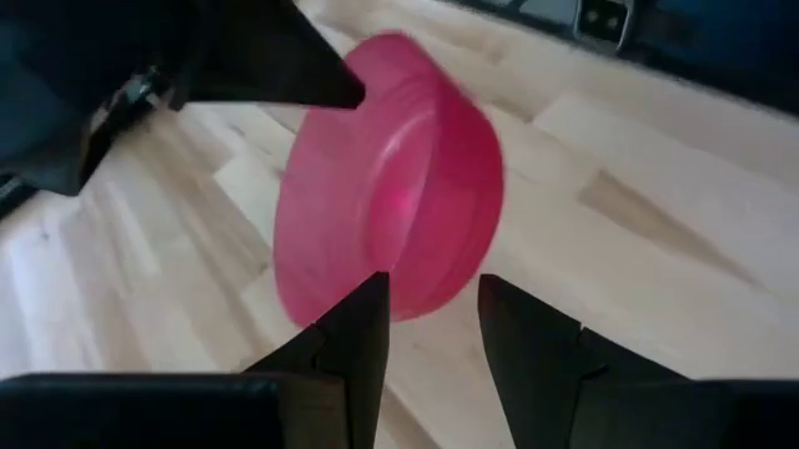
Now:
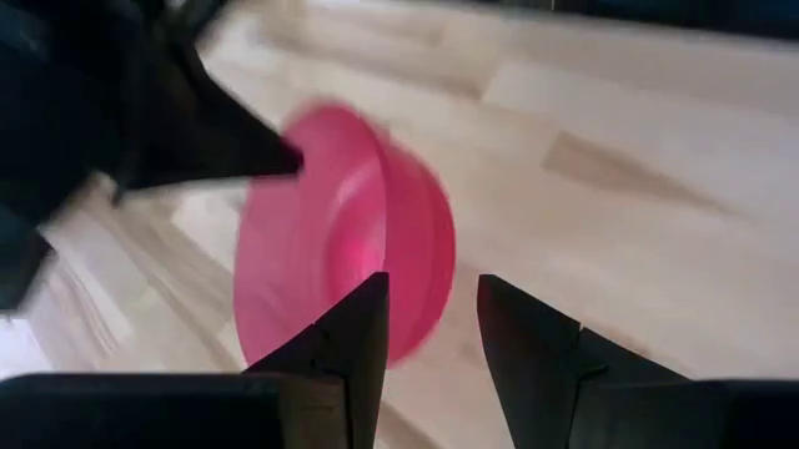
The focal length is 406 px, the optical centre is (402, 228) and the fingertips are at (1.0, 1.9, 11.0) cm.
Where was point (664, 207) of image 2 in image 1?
[682, 258]
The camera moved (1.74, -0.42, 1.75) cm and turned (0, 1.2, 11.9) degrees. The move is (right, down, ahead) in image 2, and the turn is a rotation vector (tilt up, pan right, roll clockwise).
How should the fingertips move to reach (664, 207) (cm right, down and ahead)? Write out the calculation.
Same point in image 1: (682, 258)
Lens distortion: small
With the camera's turn undone = (682, 258) rotated by (0, -1.2, -11.9) degrees = (670, 201)
Disparity in x = 670 - 664 = 6 px, too small to triangulate
Depth ~ 25.2 cm
Right of the camera ~ 16.5 cm
Down from the camera ~ -1.3 cm
From the fingertips = (right, down, depth) - fingertips = (16.5, -1.3, 25.2) - (1.0, 1.9, 11.0) = (15.5, -3.2, 14.2) cm
Is that point where the fingertips would close? no
